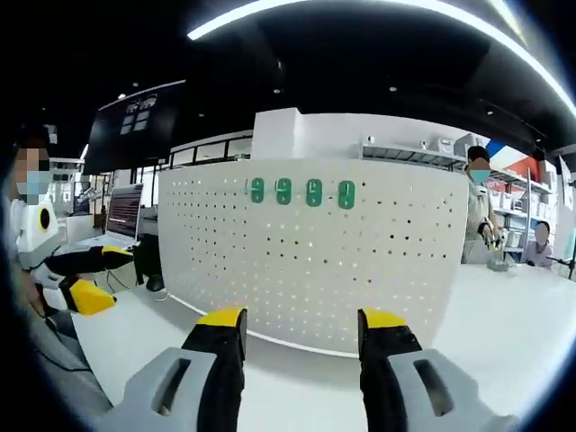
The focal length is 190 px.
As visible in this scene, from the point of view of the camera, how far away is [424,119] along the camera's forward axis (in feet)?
7.14

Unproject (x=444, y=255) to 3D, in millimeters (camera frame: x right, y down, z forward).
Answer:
(245, 57, 247)

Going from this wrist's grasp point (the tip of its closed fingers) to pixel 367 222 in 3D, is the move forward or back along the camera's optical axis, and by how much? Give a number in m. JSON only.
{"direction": "forward", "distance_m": 0.155}

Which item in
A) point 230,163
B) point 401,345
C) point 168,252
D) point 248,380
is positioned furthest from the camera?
point 168,252

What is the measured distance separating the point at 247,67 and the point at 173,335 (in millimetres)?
2745

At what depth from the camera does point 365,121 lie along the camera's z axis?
248.4 cm

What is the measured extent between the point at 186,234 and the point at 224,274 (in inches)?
5.53

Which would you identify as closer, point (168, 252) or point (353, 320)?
point (353, 320)

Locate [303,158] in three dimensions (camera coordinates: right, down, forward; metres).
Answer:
(0.010, -0.103, 0.303)

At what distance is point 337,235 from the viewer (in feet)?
0.98

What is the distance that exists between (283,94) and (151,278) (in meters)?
2.85

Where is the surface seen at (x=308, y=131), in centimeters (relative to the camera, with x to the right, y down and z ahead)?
(16.7, -140.7, 277.4)

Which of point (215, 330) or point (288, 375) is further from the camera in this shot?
point (288, 375)

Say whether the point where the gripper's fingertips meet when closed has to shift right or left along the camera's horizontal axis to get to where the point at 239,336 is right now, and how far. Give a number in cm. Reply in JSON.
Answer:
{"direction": "left", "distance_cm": 3.8}

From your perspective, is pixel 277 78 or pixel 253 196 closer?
pixel 253 196

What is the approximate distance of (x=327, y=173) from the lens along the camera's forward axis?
29.4 cm

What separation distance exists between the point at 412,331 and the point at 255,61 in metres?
2.76

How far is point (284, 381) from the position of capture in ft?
0.79

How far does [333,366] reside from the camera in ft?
0.92

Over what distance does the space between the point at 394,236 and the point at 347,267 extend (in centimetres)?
9.1

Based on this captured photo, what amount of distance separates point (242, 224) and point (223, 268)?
4.35 inches

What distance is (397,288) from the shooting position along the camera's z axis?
0.901ft

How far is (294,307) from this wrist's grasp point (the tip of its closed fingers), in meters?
0.23

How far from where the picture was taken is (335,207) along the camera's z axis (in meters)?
0.29

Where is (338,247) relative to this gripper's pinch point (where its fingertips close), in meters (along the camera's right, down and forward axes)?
(0.055, -0.012, 0.171)

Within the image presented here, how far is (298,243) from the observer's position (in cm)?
32.1

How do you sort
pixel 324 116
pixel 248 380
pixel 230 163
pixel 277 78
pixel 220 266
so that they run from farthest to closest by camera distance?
pixel 324 116
pixel 277 78
pixel 220 266
pixel 230 163
pixel 248 380
